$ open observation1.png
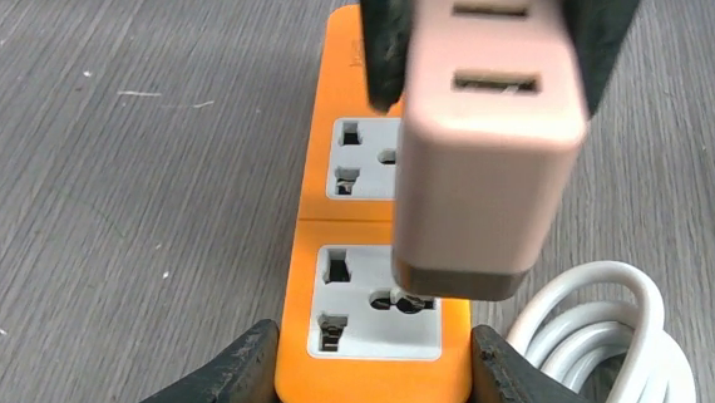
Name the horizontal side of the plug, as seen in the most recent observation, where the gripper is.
left
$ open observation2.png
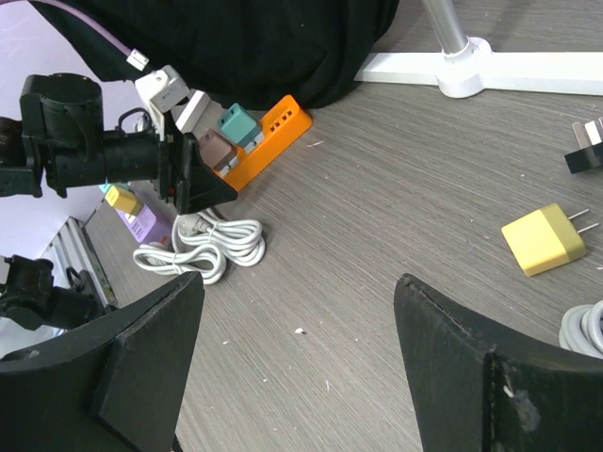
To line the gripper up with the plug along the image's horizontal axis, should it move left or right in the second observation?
right
